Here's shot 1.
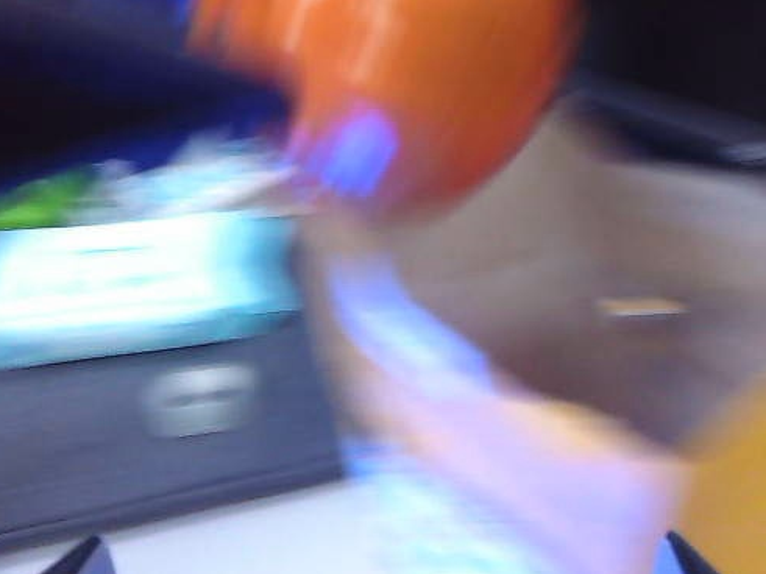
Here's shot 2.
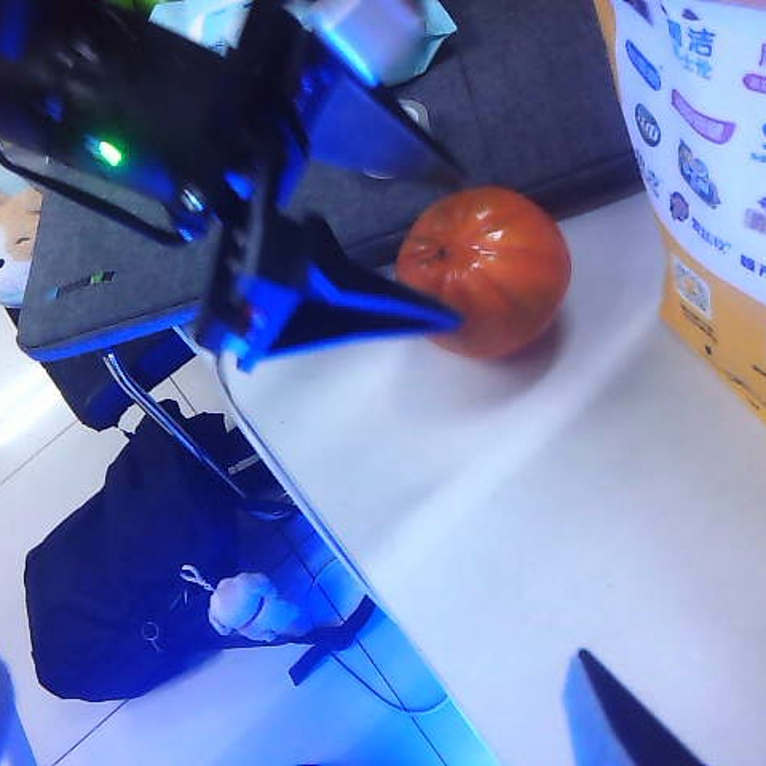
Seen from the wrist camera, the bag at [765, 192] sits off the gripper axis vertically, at 2.9 centimeters up.
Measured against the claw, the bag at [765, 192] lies right.
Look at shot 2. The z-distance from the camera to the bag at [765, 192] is 17.4 centimeters.
